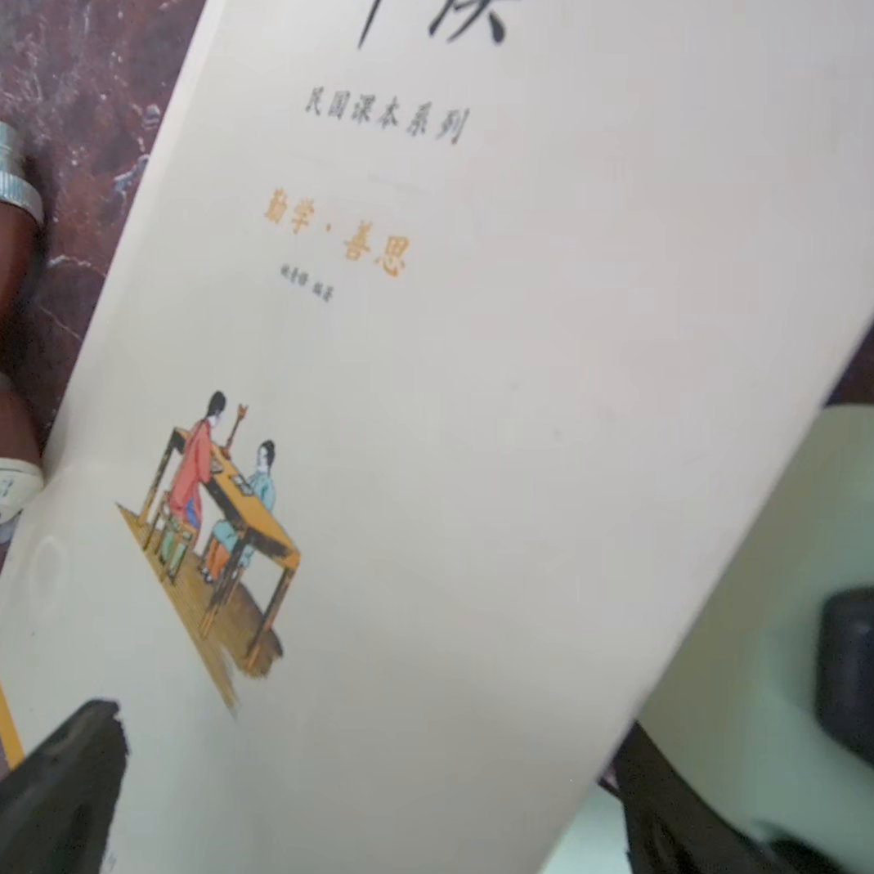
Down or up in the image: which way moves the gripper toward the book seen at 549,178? up
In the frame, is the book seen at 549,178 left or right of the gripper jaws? right
